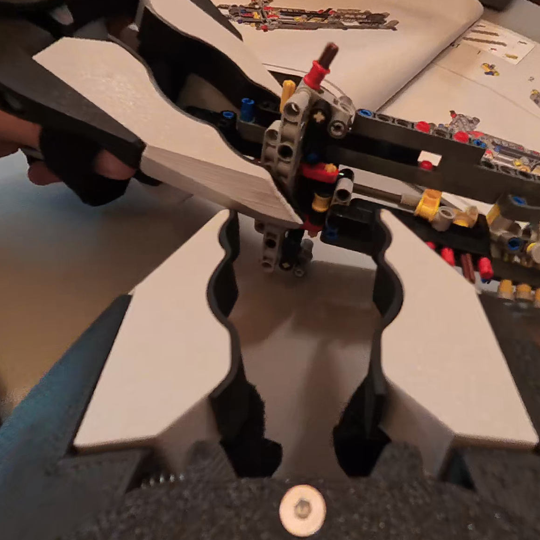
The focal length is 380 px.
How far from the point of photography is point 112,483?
61mm

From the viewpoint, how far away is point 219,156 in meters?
0.13

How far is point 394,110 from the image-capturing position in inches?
10.04

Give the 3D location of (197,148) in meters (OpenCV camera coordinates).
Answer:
(-0.024, -0.043, 0.132)

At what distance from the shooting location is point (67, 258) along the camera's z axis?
0.731 ft

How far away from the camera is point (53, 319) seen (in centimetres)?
20.7

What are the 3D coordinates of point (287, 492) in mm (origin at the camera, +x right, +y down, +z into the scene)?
(3, 30, 53)

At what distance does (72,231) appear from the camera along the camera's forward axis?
0.23m

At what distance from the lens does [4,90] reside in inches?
4.51

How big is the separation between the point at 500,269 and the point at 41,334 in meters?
0.22

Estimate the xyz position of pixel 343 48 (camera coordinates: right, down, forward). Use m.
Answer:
(0.054, -0.162, 0.260)

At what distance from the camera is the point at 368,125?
14.3 cm

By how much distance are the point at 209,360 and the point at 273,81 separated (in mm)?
131

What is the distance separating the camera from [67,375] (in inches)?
3.09
